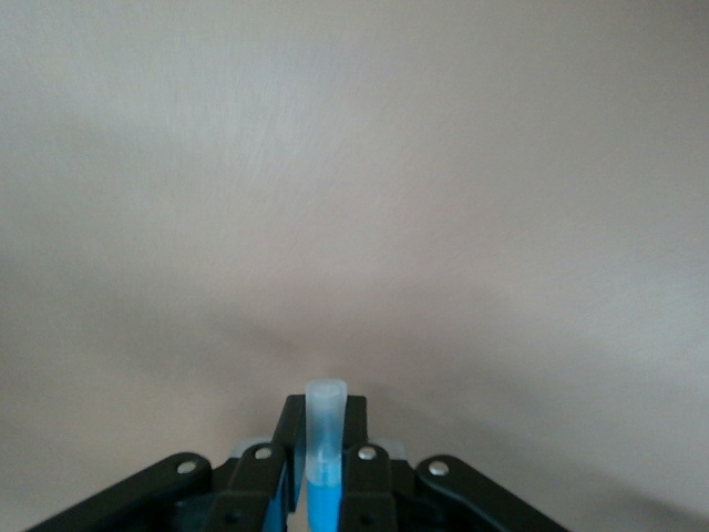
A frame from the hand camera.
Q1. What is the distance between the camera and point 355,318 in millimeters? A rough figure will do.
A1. 195 millimeters

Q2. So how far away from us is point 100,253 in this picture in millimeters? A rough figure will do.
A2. 196 millimeters

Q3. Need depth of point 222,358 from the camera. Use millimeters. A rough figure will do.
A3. 198 millimeters

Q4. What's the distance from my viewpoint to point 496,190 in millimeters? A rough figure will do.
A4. 189 millimeters

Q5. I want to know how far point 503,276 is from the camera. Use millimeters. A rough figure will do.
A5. 192 millimeters

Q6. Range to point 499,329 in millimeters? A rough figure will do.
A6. 194 millimeters

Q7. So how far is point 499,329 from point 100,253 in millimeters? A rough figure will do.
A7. 186 millimeters

